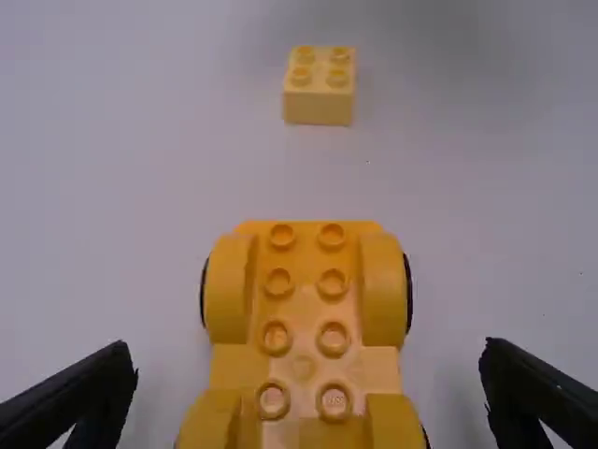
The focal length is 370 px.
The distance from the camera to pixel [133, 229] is 5.8 inches.
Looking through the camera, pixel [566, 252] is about 5.4 inches away.
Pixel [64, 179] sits 6.5 inches from the camera.
